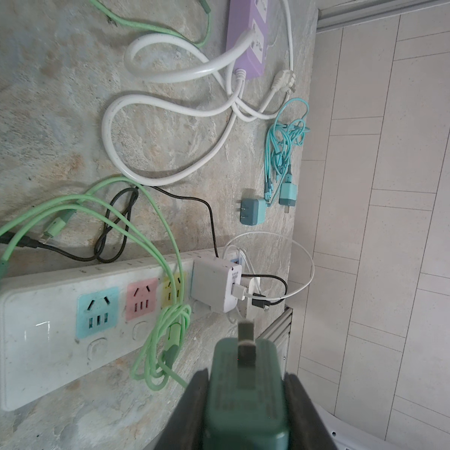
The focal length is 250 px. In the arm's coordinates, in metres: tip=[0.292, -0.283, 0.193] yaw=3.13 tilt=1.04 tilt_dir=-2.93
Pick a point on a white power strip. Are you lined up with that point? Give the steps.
White power strip: at (48, 350)
Spot straight below the gripper: (40, 288)
Gap right in the picture ~ -0.003 m
Gap up in the picture ~ -0.044 m
Picture right, in the arm's axes = (cos(yaw), sin(yaw)) = (cos(3.13), sin(3.13)) = (-1.000, 0.012)
Picture up, in the arm's axes = (-sin(yaw), cos(yaw)) = (-0.012, -1.000)
Move = gap right * picture right + gap up * picture up = -0.003 * (-1.000, 0.012) + (-0.044) * (-0.012, -1.000) = (0.004, 0.044) m
New position = tip + move = (0.292, -0.283) + (0.004, 0.044) = (0.296, -0.239) m
Length of the move = sqrt(0.004**2 + 0.044**2) = 0.044 m
Lined up (within 0.02 m)? 0.044 >= 0.02, so no
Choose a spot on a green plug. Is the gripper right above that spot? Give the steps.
Green plug: at (244, 413)
Spot straight below the gripper: (40, 288)
Gap right in the picture ~ -0.018 m, ignoring height (the point only appears right of the landing spot because of the viewpoint)
Gap up in the picture ~ 0.013 m, ignoring height (the point only appears below the landing spot because of the viewpoint)
Picture right, in the arm's axes = (cos(yaw), sin(yaw)) = (cos(3.13), sin(3.13)) = (-1.000, 0.012)
Picture up, in the arm's axes = (-sin(yaw), cos(yaw)) = (-0.012, -1.000)
Move = gap right * picture right + gap up * picture up = -0.018 * (-1.000, 0.012) + 0.013 * (-0.012, -1.000) = (0.018, -0.013) m
New position = tip + move = (0.292, -0.283) + (0.018, -0.013) = (0.310, -0.296) m
Length of the move = sqrt(0.018**2 + (-0.013)**2) = 0.022 m
Lined up (within 0.02 m)? 0.022 >= 0.02, so no
